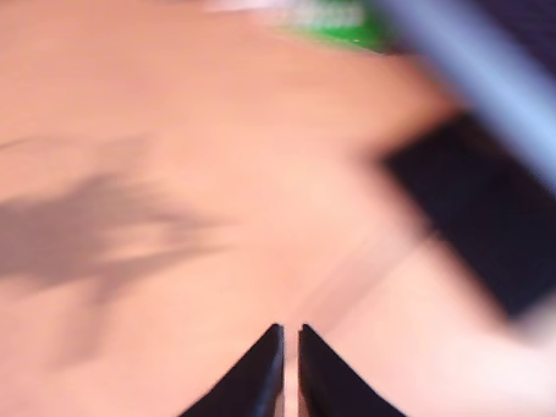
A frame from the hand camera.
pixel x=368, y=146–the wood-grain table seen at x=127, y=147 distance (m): 0.219
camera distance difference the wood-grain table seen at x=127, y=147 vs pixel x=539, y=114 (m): 0.233
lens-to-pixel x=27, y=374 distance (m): 0.435
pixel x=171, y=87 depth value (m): 0.534
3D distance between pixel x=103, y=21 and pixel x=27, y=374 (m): 0.360
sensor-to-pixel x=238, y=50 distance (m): 0.538
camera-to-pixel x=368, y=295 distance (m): 0.414
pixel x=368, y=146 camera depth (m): 0.468
